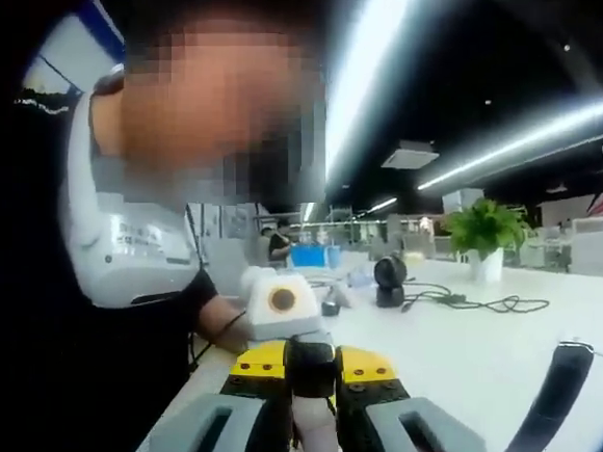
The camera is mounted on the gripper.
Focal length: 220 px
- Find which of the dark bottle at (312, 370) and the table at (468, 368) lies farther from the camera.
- The table is farther.
